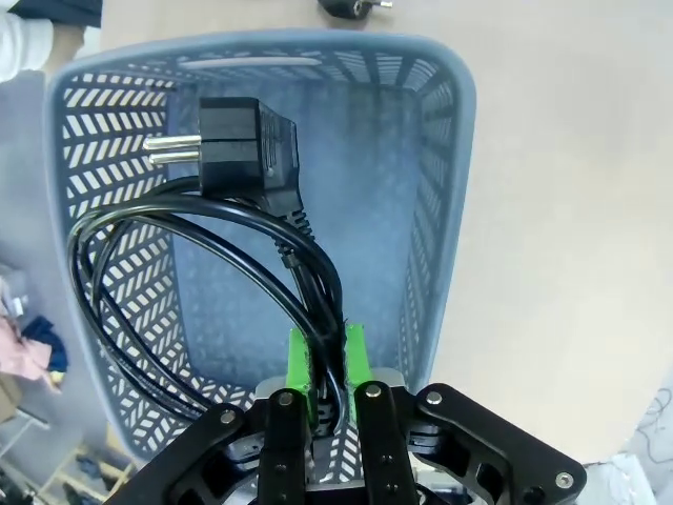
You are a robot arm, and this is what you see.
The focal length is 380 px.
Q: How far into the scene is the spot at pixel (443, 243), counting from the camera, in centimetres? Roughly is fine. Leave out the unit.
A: 16
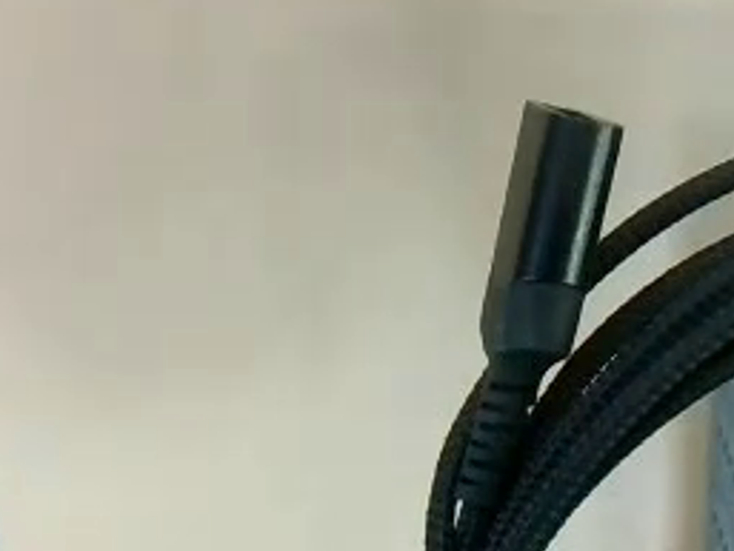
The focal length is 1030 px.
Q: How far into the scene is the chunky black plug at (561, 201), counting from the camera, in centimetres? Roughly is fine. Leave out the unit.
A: 12
